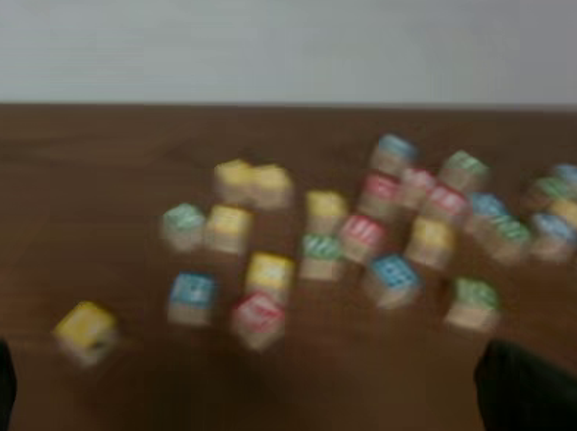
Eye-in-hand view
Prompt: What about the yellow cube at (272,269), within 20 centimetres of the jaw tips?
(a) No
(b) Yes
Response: (a) No

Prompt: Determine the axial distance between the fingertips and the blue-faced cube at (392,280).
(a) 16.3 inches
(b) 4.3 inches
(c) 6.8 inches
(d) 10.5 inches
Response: (d) 10.5 inches

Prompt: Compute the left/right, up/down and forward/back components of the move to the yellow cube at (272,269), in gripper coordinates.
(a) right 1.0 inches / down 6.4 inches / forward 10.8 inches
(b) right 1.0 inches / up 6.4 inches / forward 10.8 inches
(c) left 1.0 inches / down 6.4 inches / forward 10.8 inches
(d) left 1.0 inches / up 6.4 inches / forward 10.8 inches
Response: (a) right 1.0 inches / down 6.4 inches / forward 10.8 inches

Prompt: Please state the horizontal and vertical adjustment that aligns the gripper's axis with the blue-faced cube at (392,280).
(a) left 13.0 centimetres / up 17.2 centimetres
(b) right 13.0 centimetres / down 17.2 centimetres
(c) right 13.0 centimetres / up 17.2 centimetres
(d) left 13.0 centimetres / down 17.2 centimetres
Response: (b) right 13.0 centimetres / down 17.2 centimetres

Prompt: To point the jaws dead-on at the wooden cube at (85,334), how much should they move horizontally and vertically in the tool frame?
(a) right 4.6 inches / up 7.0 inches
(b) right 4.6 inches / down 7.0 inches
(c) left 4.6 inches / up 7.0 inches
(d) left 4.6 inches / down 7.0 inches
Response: (d) left 4.6 inches / down 7.0 inches

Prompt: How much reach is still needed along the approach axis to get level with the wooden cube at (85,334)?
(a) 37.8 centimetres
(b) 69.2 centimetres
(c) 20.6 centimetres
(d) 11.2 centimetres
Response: (c) 20.6 centimetres

